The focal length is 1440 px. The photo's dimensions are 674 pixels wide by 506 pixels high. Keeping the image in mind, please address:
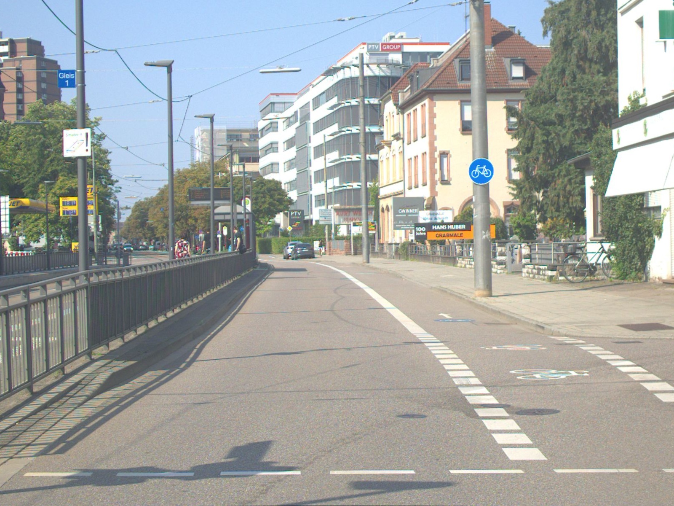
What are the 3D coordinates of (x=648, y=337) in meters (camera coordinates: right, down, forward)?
(4.34, 1.16, 20.15)

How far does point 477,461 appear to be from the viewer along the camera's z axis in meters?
9.67

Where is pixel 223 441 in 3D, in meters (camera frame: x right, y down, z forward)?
(-0.83, 1.37, 10.58)

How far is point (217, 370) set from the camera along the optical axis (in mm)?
16170

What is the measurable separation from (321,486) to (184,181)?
1873cm

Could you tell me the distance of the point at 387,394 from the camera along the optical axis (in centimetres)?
1350

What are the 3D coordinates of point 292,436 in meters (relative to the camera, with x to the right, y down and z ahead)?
(-0.34, 1.38, 10.95)

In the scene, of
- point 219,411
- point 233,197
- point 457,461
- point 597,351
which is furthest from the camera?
point 233,197

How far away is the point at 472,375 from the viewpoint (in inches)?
590

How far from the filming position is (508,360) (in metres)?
16.6

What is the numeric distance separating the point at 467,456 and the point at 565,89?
168 ft

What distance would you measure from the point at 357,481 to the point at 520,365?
7260mm

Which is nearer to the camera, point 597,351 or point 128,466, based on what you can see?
point 128,466

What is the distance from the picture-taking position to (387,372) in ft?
50.7

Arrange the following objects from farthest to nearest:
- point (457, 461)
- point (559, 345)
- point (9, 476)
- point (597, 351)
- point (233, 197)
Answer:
point (233, 197)
point (559, 345)
point (597, 351)
point (457, 461)
point (9, 476)

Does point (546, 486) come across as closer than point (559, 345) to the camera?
Yes

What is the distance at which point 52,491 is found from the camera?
859cm

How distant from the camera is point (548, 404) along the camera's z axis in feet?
41.6

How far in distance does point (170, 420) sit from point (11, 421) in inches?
49.6

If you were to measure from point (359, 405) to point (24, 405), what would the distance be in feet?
9.49

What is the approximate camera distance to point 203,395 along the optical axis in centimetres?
1356

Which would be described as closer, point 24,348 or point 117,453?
point 117,453

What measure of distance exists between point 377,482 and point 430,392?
4662mm
